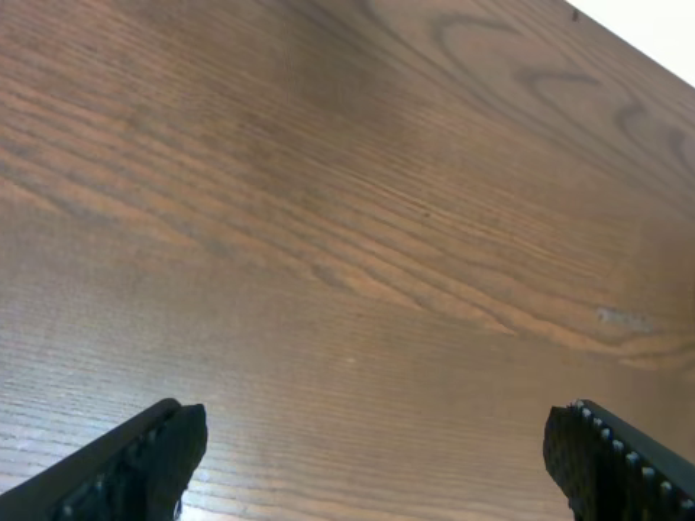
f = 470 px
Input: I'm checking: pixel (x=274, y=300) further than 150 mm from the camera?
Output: yes
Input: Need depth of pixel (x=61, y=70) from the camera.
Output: 310 mm
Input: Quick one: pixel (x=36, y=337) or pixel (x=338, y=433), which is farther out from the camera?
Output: pixel (x=338, y=433)
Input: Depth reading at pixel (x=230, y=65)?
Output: 348 mm
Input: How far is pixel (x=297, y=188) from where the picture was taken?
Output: 362 mm
